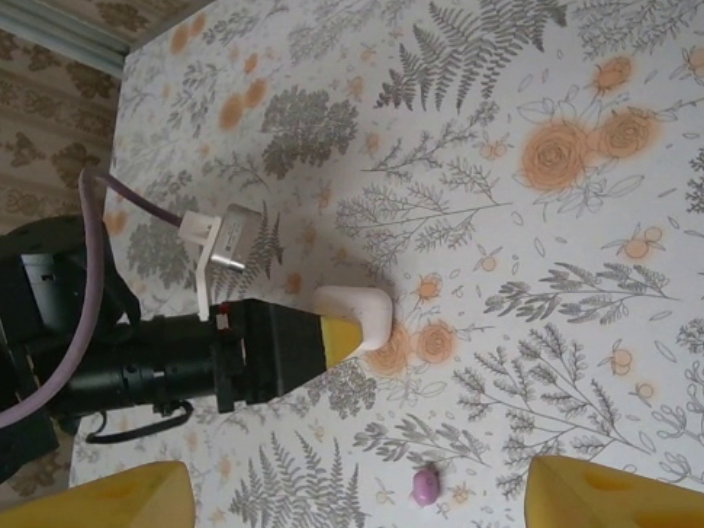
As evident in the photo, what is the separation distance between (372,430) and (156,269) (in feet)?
1.18

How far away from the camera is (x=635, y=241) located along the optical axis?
31.0cm

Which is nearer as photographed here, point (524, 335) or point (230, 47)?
point (524, 335)

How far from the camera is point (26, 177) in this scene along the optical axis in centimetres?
77.0

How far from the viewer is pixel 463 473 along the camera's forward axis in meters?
0.35

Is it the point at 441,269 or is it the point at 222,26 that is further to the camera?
the point at 222,26

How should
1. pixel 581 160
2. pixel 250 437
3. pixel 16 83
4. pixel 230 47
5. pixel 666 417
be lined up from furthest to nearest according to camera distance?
pixel 16 83, pixel 230 47, pixel 250 437, pixel 581 160, pixel 666 417

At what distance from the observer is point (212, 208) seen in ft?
1.95

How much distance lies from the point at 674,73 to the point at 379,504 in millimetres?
327

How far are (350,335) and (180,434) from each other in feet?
0.92

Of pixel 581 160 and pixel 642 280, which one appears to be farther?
pixel 581 160

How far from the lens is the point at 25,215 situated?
2.518 feet

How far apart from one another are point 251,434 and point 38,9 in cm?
65.9

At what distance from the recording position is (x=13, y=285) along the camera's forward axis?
302 mm

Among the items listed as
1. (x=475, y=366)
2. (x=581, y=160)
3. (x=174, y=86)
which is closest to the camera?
(x=581, y=160)

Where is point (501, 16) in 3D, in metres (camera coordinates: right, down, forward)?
(0.104, -0.172, 0.393)

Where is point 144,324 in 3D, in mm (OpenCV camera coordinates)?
(-130, 38, 353)

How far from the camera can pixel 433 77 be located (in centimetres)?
42.5

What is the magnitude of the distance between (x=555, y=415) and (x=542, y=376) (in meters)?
0.02

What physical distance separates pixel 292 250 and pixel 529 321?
22.8cm

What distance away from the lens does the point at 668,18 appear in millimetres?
318

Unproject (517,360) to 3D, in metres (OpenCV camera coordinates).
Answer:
(0.101, 0.059, 0.344)

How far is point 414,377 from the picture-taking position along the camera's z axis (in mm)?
392
